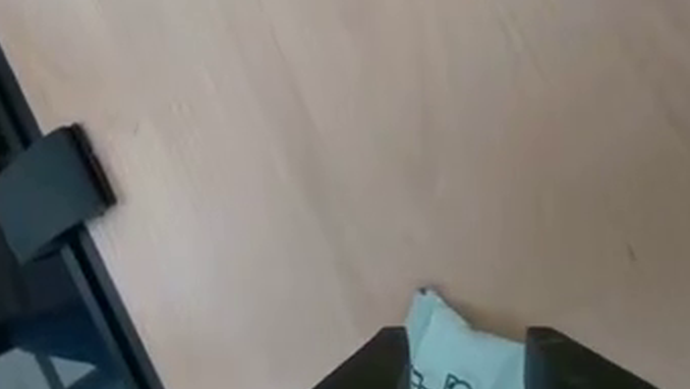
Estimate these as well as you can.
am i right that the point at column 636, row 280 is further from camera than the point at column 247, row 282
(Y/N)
N
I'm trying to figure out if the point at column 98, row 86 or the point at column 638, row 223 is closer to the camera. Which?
the point at column 638, row 223
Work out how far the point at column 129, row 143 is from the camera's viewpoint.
about 7.0 inches
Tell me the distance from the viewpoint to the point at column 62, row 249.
about 8.1 inches
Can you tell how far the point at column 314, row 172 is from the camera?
about 5.7 inches
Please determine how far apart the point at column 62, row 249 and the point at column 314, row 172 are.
about 4.0 inches
